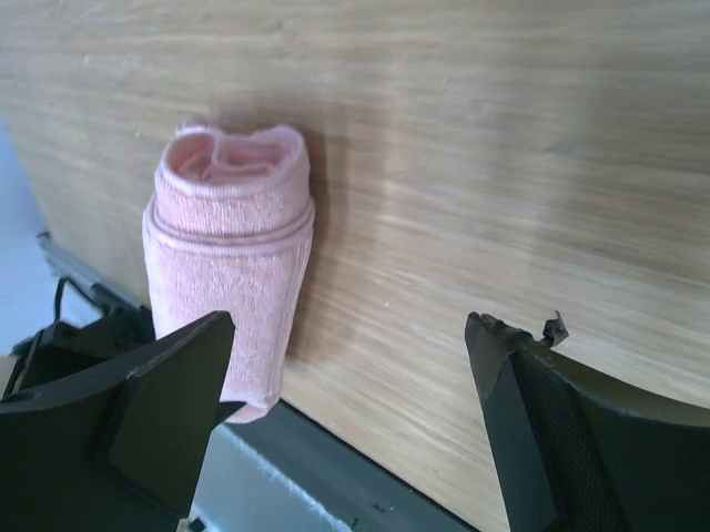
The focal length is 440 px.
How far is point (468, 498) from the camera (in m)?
0.268
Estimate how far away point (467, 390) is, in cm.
23.0
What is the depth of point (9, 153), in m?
0.632
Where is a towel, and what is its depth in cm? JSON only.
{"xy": [227, 216], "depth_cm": 20.8}
